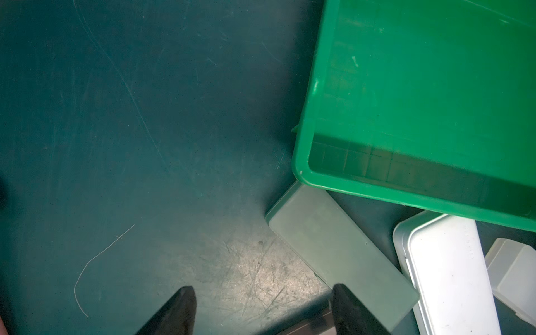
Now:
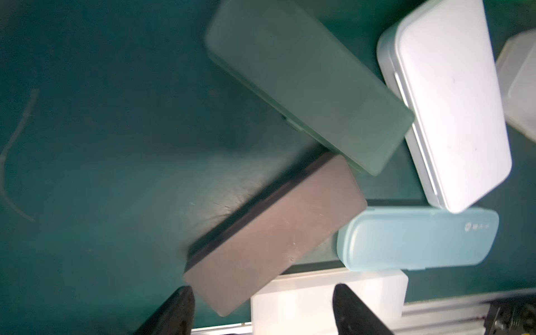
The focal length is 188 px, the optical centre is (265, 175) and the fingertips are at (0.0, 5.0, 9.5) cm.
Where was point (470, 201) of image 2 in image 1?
out of view
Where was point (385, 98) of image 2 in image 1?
[397, 278]
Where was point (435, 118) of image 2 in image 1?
[437, 301]
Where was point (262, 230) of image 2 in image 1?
out of view
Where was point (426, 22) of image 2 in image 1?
[432, 234]
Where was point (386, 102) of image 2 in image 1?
[397, 281]
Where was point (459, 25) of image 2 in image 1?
[457, 239]
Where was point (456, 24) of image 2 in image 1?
[455, 238]
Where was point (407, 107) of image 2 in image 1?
[414, 287]
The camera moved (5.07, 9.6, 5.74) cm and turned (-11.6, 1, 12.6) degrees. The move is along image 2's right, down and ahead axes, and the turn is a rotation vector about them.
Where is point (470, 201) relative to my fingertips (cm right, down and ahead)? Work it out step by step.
Same point in image 1: out of view, so can't triangulate
Depth by eye ≈ 21.3 cm
Right of the camera ≈ 23.4 cm
Down from the camera ≈ 2.7 cm
Offset = (right, down, depth) - fingertips = (23.4, 2.7, 21.3) - (0.0, 5.0, 9.5) = (23.4, -2.3, 11.8) cm
If I closed now, would that point be between the fingertips? no
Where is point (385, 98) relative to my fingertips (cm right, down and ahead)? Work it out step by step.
Same point in image 1: (397, 278)
Lens distortion: small, but non-square pixels can throw off triangulation
Depth by eye ≈ 17.0 cm
Right of the camera ≈ 11.0 cm
Down from the camera ≈ -6.6 cm
Offset = (right, down, depth) - fingertips = (11.0, -6.6, 17.0) - (0.0, 5.0, 9.5) = (11.0, -11.6, 7.5) cm
If I closed now, would that point be between the fingertips? no
